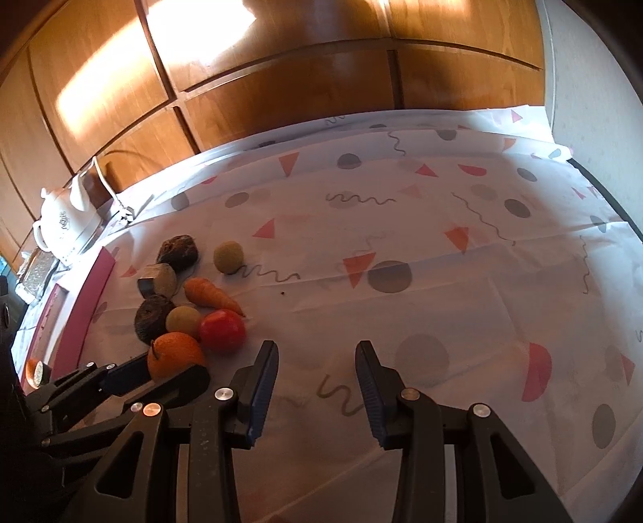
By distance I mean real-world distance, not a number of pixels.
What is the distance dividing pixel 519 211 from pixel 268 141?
0.388 meters

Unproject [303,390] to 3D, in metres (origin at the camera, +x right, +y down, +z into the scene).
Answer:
(-0.007, 0.059, 0.125)

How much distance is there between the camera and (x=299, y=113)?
361mm

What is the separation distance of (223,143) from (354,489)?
514 millimetres

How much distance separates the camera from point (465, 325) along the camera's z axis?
0.126 m

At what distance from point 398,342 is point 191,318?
132mm

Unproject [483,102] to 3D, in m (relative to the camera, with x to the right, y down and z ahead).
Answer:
(0.329, -0.350, 0.305)

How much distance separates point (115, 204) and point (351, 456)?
2.059 ft

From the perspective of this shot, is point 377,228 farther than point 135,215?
No

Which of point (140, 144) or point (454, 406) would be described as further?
point (140, 144)

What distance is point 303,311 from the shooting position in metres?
0.160

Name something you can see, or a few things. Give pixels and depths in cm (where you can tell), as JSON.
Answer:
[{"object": "orange", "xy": [175, 355], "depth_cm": 11.8}, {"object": "white teapot", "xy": [60, 221]}]

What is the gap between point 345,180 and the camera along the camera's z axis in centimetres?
25.3

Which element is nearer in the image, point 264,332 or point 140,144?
point 264,332

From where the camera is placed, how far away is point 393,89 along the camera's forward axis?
31.9 centimetres

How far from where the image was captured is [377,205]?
0.216 metres

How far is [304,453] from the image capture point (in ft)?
0.333

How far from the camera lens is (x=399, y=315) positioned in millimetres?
142
